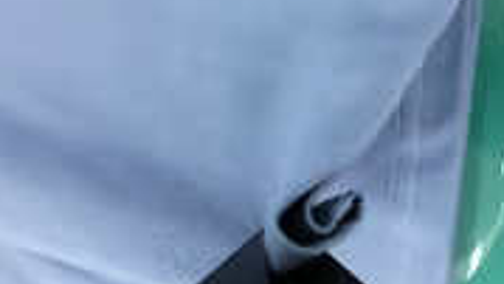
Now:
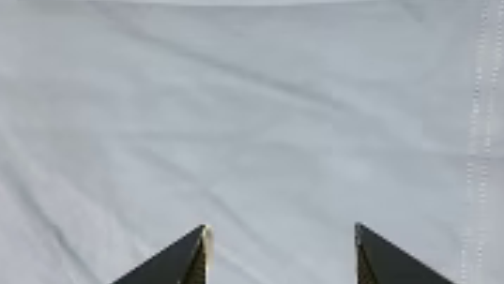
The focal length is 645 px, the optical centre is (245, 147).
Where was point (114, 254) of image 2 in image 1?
out of view
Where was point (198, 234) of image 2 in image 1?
on the gripper
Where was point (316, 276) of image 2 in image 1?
out of view
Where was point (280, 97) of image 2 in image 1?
out of view
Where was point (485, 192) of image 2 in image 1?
out of view
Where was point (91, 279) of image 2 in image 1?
out of view
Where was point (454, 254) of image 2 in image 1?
out of view
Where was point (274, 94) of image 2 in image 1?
out of view
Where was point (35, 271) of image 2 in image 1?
out of view
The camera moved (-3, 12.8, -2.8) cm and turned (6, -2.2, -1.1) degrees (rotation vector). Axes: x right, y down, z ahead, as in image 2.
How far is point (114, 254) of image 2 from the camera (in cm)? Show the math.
Same point in image 1: out of view, so can't triangulate
Depth by eye: about 36.0 cm
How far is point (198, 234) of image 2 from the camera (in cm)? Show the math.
Same point in image 1: it moves with the camera, so can't triangulate
Depth by eye: about 15.9 cm
